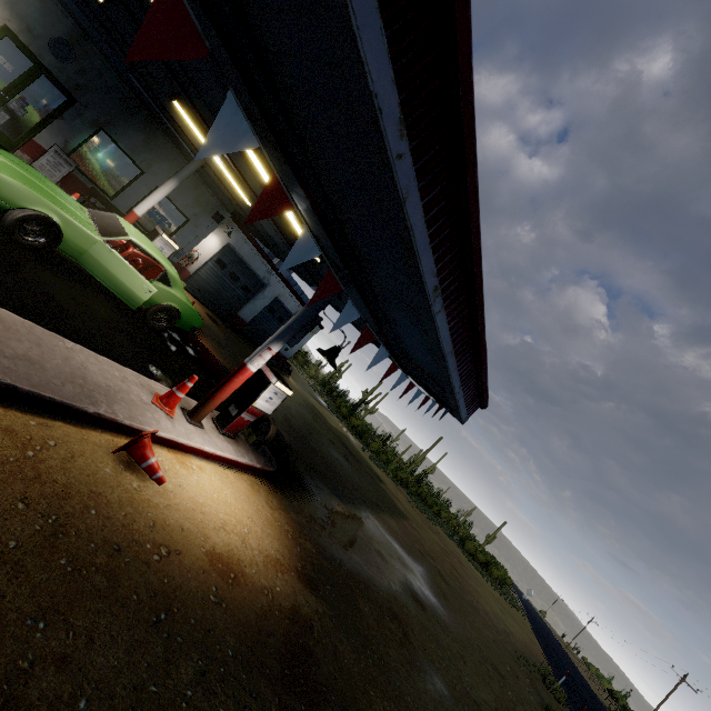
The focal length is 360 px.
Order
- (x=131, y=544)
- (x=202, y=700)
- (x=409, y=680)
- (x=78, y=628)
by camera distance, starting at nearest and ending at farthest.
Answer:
(x=78, y=628), (x=202, y=700), (x=131, y=544), (x=409, y=680)

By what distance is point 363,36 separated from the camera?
2.02 m

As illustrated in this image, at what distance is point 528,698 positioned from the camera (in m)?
11.1

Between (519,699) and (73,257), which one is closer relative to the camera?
(73,257)

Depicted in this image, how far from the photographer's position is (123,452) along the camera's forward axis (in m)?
4.45

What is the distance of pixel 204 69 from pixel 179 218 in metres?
10.7

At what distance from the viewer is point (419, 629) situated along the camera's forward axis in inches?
315

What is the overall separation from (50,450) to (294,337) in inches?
152

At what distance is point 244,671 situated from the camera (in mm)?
3293

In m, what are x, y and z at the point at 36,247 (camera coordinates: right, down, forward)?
(-6.09, -2.06, 6.77)

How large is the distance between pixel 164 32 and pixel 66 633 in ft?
12.1

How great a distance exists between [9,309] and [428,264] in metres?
5.58

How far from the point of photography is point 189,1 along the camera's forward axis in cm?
405

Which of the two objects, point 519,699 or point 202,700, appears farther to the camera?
point 519,699

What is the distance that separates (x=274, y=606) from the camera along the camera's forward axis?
4.40 m

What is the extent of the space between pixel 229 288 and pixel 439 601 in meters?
16.9

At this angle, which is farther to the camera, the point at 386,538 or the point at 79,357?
the point at 386,538

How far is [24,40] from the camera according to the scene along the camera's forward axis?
380 inches

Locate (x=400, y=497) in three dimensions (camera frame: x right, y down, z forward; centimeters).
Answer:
(370, 1166, 2927)

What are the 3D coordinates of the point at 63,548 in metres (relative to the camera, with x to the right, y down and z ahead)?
(-2.37, 1.57, 2.89)

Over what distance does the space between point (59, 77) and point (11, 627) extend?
47.1ft

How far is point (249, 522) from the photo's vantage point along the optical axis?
5559mm

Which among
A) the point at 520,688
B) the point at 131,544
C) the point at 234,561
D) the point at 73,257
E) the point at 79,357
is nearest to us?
the point at 131,544
